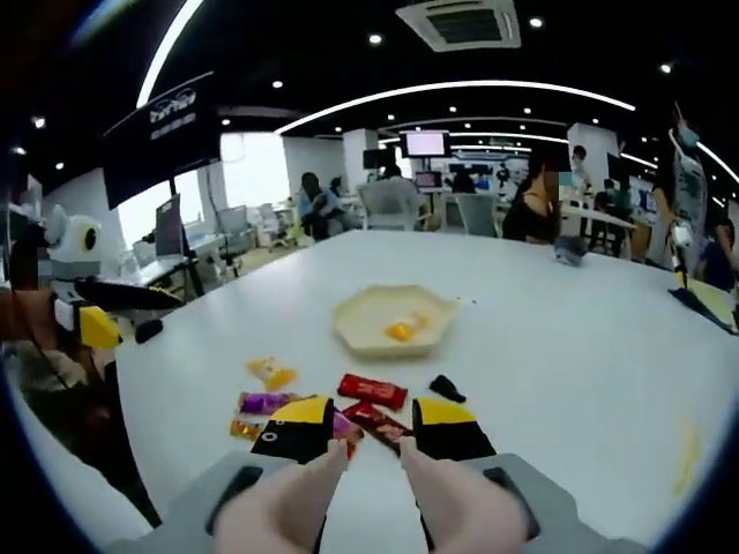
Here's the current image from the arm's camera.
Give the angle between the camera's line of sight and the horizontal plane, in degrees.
roughly 22 deg
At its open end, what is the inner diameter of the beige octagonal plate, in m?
roughly 0.20 metres
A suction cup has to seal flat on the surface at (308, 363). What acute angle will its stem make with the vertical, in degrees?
roughly 0 deg
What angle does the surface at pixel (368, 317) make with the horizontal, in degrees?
roughly 3 deg
